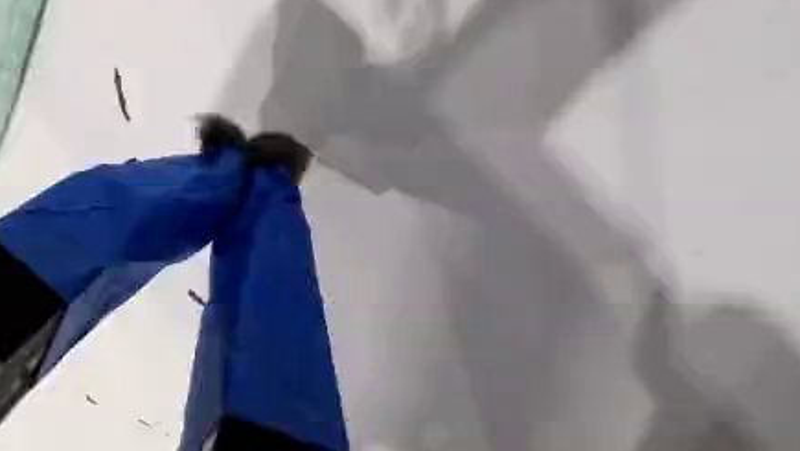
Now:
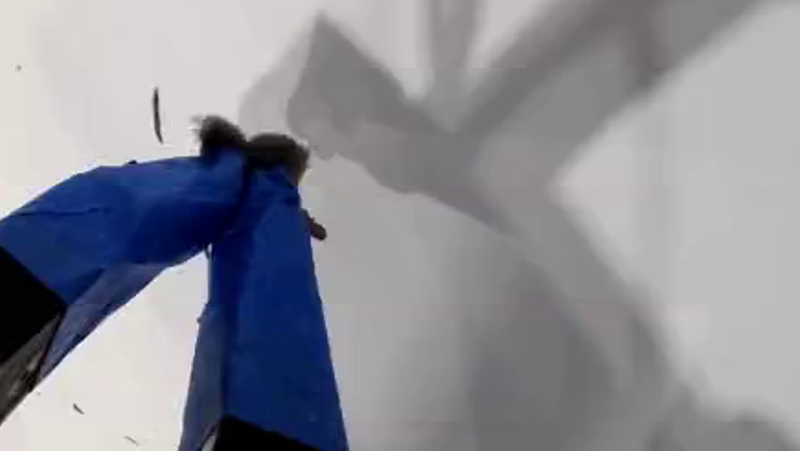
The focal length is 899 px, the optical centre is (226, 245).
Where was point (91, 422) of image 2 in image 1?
[105, 412]
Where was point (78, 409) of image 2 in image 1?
[91, 400]
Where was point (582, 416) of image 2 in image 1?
[570, 333]
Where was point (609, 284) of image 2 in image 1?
[579, 195]
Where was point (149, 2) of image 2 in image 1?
out of view
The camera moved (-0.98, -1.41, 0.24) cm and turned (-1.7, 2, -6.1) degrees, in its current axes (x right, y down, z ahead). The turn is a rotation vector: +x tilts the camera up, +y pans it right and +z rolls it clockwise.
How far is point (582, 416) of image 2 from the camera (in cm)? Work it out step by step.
In image 1: (570, 333)
Lens distortion: small
With the camera's turn undone = (570, 333) rotated by (1.7, -2, 6.1) degrees = (524, 339)
Parallax in y = 339 - 416 = -77 px
Pixels from centre = 339 - 245 = 94 px
Depth = (focal length · move down - pixels from centre · move ahead) / parallax = (899 · (-1.41) - 94 · 0.24) / (-77) = (-1267.59 - 22.56) / (-77) = -1290.15 / (-77) = 16.8 cm
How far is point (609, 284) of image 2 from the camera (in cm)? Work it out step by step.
In image 1: (579, 195)
Lens distortion: small
With the camera's turn undone = (579, 195) rotated by (1.7, -2, 6.1) degrees = (548, 205)
Parallax in y = 205 - 284 = -79 px
Pixels from centre = 205 - 245 = -40 px
Depth = (focal length · move down - pixels from centre · move ahead) / parallax = (899 · (-1.41) - (-40) · 0.24) / (-79) = (-1267.59 - (-9.6)) / (-79) = -1257.99 / (-79) = 15.9 cm
